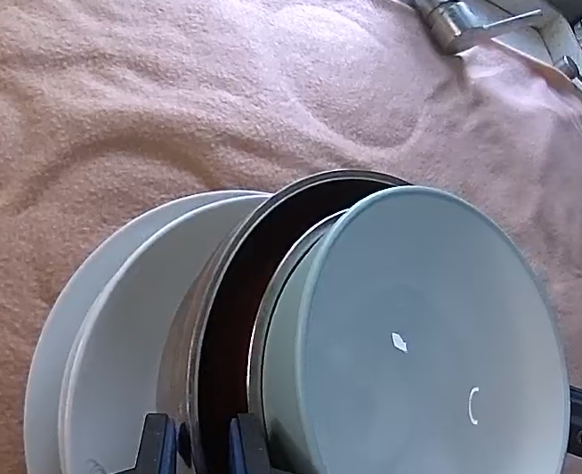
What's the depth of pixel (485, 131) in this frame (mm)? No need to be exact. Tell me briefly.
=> The estimated depth of pixel (485, 131) from the camera is 422 mm.
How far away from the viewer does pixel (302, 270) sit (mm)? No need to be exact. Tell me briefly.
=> Relative to the camera, pixel (302, 270) sits at a depth of 128 mm.
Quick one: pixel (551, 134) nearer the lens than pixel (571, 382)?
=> No
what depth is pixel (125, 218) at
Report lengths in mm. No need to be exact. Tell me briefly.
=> The distance from the camera to pixel (125, 218) is 240 mm.
